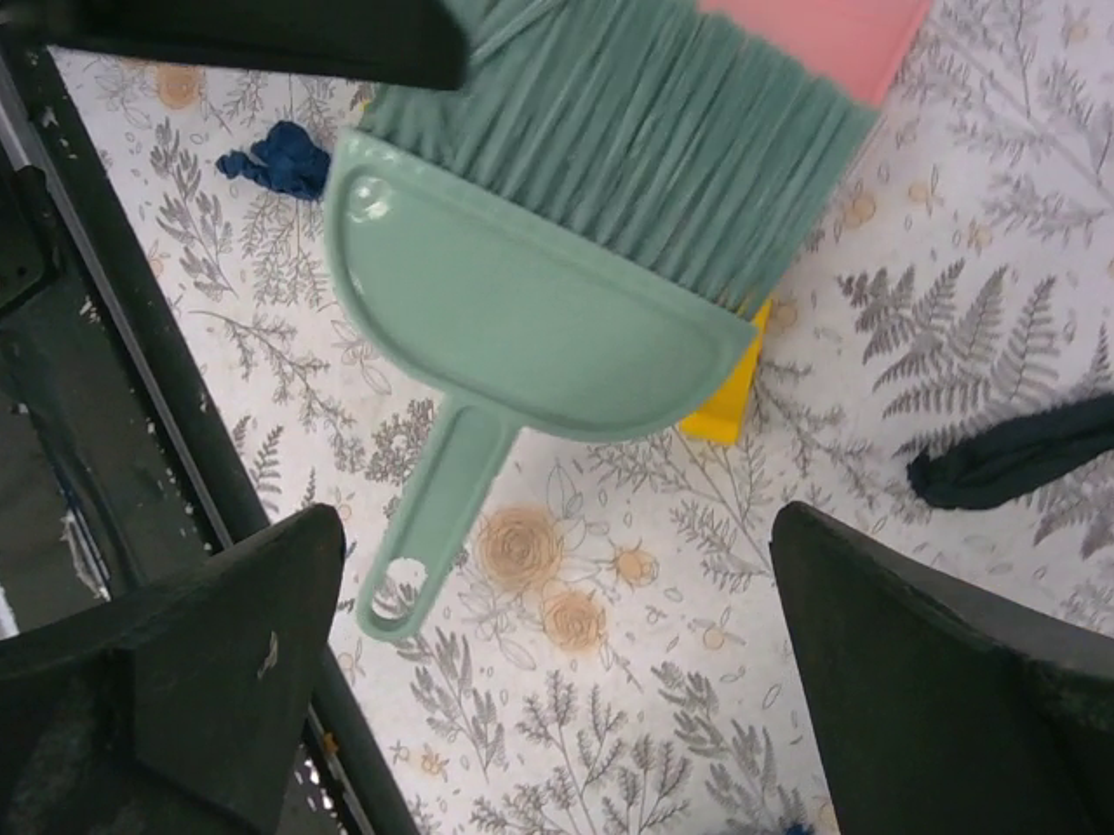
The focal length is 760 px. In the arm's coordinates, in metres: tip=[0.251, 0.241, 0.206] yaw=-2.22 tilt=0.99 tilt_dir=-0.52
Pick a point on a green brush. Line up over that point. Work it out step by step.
Green brush: pixel (577, 204)
Going straight down, the gripper lands at: (651, 509)
Offset right in the image ≈ -0.003 m
Offset up in the image ≈ 0.080 m
Image right, in the arm's axes = (cos(yaw), sin(yaw)) = (cos(-2.22), sin(-2.22)) = (-0.605, -0.797)
Image up, in the arm's axes = (-sin(yaw), cos(yaw)) = (0.797, -0.605)
Move = offset right × image right + offset up × image up = -0.003 × (-0.605, -0.797) + 0.080 × (0.797, -0.605) = (0.066, -0.046) m
Goal = tip + move = (0.251, 0.241) + (0.066, -0.046) = (0.317, 0.195) m
Distance to move = √(0.066² + (-0.046)²) = 0.080 m
Lined up already (within 0.02 m)? 0.080 ≥ 0.02, so no
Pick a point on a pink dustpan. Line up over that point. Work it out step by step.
Pink dustpan: pixel (848, 35)
Going straight down, the gripper lands at: (651, 509)
Offset right in the image ≈ 0.095 m
Offset up in the image ≈ 0.217 m
Image right, in the arm's axes = (cos(yaw), sin(yaw)) = (cos(-2.22), sin(-2.22)) = (-0.605, -0.797)
Image up, in the arm's axes = (-sin(yaw), cos(yaw)) = (0.797, -0.605)
Move = offset right × image right + offset up × image up = 0.095 × (-0.605, -0.797) + 0.217 × (0.797, -0.605) = (0.115, -0.207) m
Goal = tip + move = (0.251, 0.241) + (0.115, -0.207) = (0.366, 0.034) m
Distance to move = √(0.115² + (-0.207)²) = 0.237 m
Lined up already (within 0.02 m)? 0.237 ≥ 0.02, so no
